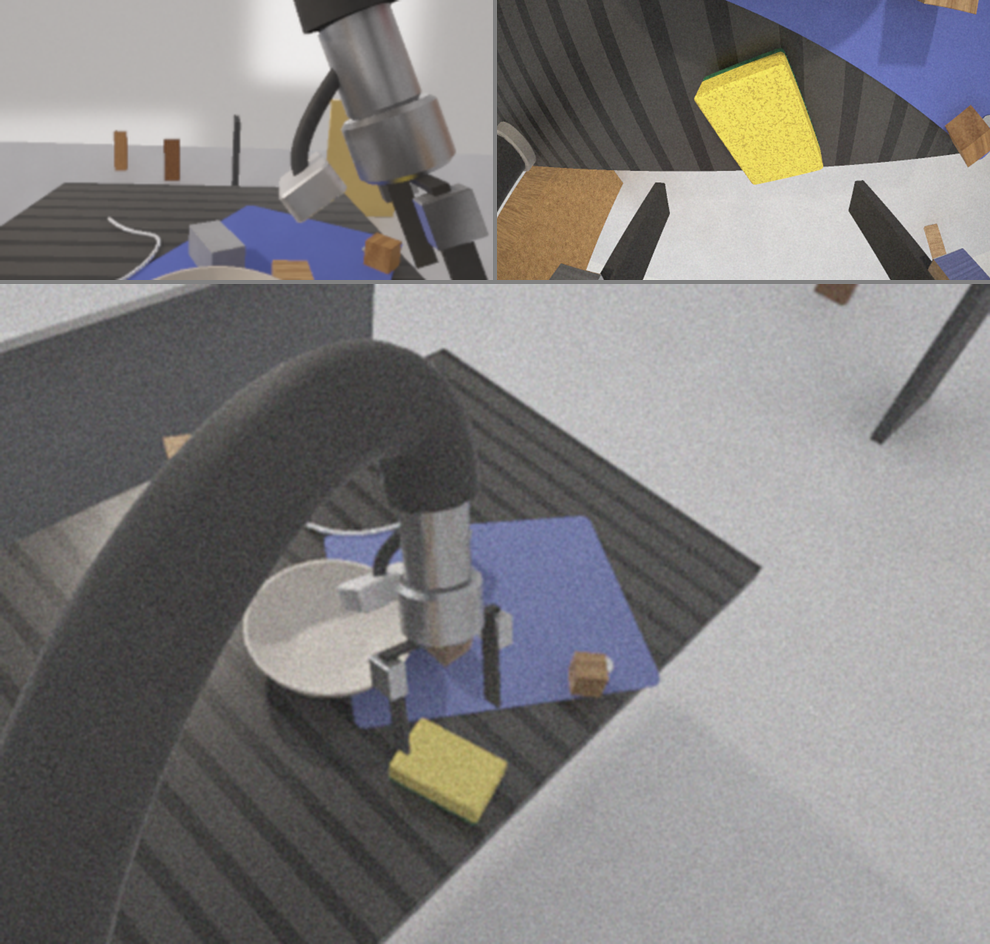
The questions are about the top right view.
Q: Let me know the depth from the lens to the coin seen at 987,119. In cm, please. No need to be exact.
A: Depth: 16 cm.
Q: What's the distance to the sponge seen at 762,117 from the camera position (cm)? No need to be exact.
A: Estimated at 16 cm.
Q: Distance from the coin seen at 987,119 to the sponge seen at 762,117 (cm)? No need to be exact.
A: 24 cm or so.
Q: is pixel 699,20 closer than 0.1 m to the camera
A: No.
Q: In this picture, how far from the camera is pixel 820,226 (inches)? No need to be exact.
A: About 74 in from the camera.
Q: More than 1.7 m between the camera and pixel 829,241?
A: Yes.
